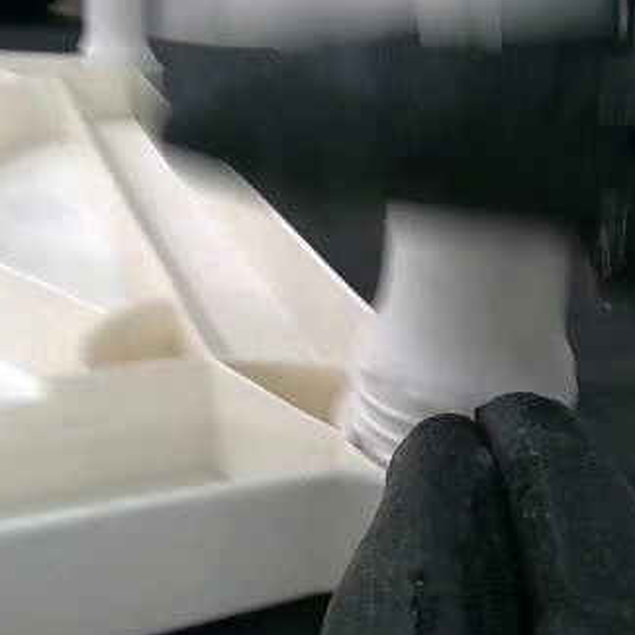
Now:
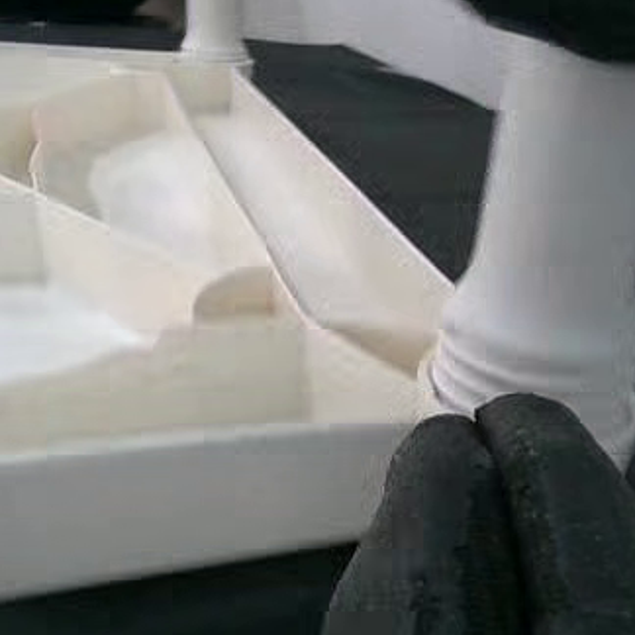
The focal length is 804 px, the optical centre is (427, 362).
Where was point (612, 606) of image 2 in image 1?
on the gripper
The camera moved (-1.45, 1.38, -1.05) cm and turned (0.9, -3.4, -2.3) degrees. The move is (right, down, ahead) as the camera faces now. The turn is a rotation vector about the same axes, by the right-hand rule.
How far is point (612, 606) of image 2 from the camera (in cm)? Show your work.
Match in image 1: it moves with the camera, so can't triangulate
Estimated depth ≈ 6.1 cm
